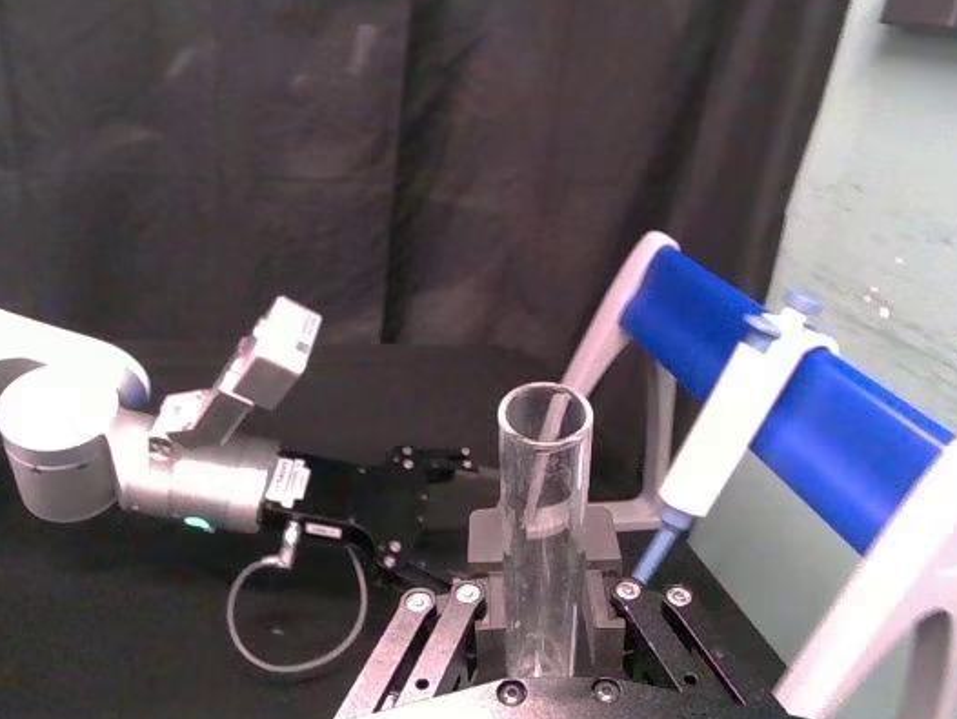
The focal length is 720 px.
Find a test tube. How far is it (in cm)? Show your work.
Location: (546, 419)
Edges: (503, 529), (581, 529)
Apparent size = 581 - 503 = 78 px
True size ~ 1.5 cm
Distance from the camera = focal length * true size / apparent size = 720 * 1.5 / 78 = 13.8 cm
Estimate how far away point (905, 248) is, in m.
0.753
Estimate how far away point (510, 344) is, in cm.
95.5
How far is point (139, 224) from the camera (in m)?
0.748
